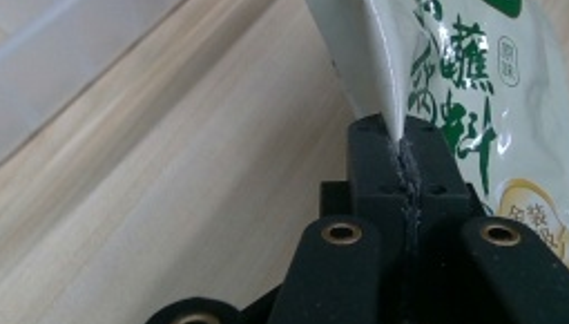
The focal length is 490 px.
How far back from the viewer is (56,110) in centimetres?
18.6

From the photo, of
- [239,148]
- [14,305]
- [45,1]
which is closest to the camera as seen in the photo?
[14,305]

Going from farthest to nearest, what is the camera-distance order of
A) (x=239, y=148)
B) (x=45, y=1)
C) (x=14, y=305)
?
(x=45, y=1)
(x=239, y=148)
(x=14, y=305)

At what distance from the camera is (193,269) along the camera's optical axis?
165 mm

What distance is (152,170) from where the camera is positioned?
17.9cm

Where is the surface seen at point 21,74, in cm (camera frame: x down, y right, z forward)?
(-2.5, -7.5, 14.7)

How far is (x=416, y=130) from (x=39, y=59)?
0.11 m

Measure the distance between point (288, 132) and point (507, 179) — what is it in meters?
0.09

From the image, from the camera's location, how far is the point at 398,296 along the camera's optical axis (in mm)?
82

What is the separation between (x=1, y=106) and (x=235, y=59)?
8.5cm

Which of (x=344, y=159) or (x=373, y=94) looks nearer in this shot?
(x=373, y=94)

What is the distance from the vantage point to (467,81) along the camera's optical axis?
125mm

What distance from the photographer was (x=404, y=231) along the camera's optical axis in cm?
7.9

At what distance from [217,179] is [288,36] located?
0.07 metres

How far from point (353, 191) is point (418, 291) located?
20mm

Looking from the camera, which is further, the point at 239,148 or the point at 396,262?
the point at 239,148

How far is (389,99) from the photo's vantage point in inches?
3.87

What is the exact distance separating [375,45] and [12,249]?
0.13 meters

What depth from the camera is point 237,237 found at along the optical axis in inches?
6.71

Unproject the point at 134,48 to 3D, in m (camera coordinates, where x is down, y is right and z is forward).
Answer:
(-0.046, -0.060, 0.202)

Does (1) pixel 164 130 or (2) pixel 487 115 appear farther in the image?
(1) pixel 164 130

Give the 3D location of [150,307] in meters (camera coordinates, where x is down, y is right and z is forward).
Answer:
(0.044, -0.040, 0.159)

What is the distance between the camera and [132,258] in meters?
0.17
